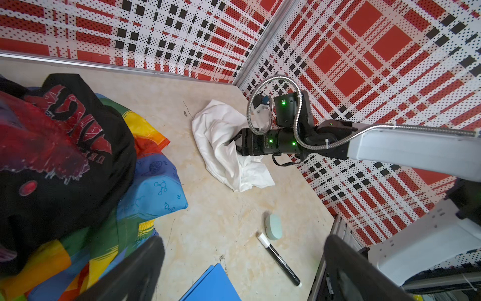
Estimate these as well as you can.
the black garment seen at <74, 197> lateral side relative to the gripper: left
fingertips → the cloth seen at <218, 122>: 422 mm
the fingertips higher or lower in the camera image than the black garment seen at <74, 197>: lower
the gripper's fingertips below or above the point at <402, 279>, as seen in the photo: above
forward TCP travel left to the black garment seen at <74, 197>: 57 mm
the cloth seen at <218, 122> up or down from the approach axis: down
